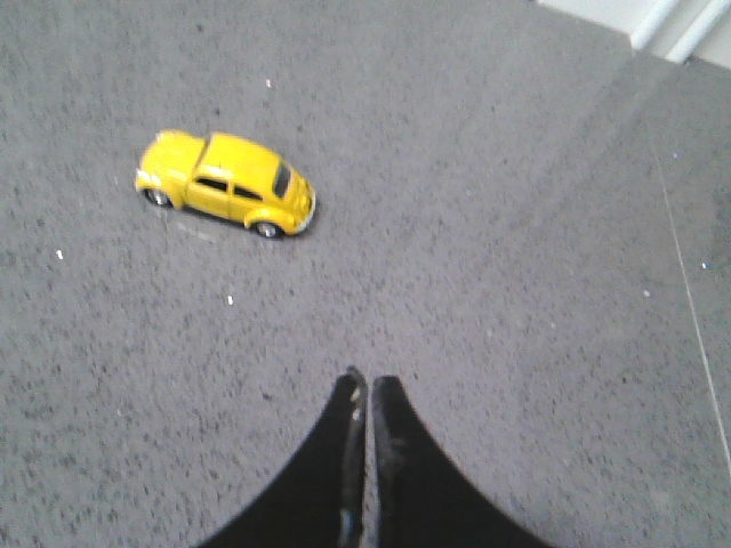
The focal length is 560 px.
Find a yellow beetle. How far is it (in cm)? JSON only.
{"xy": [224, 176], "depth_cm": 33.2}
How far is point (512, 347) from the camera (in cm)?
36.7
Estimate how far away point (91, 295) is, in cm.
31.1
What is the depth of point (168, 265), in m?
0.333
